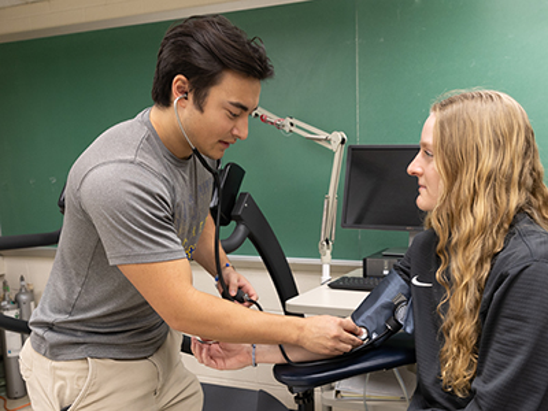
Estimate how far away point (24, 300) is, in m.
2.859
